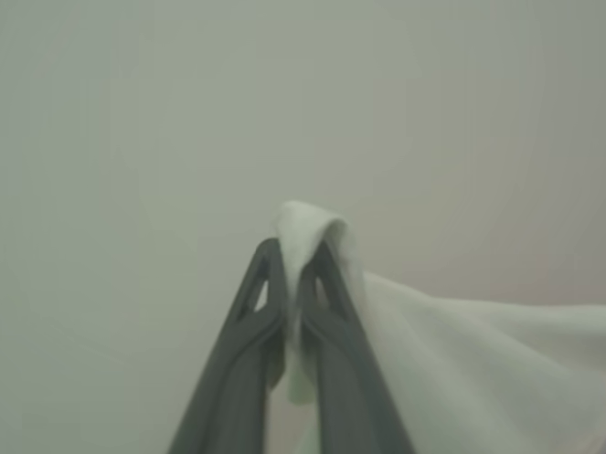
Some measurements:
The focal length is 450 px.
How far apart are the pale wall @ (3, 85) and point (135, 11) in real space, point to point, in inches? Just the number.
4.0
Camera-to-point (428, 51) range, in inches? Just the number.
12.7
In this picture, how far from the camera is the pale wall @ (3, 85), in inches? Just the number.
11.8
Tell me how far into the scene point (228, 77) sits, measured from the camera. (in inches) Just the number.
12.3
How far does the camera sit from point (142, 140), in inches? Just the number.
12.2
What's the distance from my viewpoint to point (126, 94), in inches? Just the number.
12.1
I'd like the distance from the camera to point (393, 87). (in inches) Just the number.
12.7
